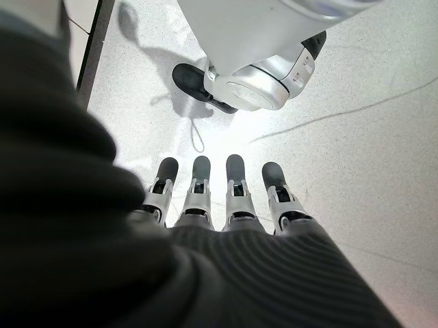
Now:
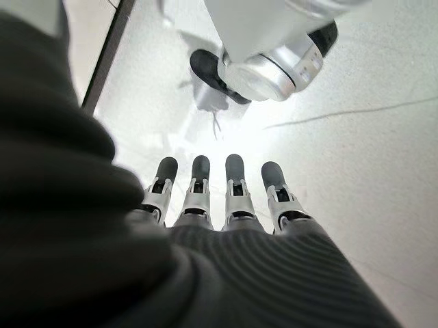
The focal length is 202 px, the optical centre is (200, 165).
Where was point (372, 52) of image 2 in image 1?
[349, 46]
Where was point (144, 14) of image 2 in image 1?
[119, 35]
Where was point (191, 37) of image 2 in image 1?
[170, 54]
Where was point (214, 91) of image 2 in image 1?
[201, 104]
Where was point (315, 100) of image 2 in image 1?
[301, 100]
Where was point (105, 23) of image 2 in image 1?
[79, 50]
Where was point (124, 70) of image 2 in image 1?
[105, 94]
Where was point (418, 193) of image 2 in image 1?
[415, 177]
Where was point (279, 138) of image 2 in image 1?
[272, 141]
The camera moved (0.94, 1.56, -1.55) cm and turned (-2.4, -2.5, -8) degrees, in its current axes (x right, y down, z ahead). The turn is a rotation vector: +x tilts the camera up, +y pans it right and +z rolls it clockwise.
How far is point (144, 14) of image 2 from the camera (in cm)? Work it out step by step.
Match in image 1: (119, 35)
Lens distortion: small
Corrected for the turn = (119, 35) rotated by (2.4, 2.5, 8) degrees = (146, 15)
Shift in x = 146 - 144 = 2 px, too small to triangulate
Depth by eye ≈ 49.2 cm
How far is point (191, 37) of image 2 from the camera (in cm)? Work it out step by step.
Match in image 1: (170, 54)
Lens distortion: small
Corrected for the turn = (170, 54) rotated by (2.4, 2.5, 8) degrees = (195, 41)
Shift in x = 195 - 191 = 4 px, too small to triangulate
Depth by eye ≈ 49.8 cm
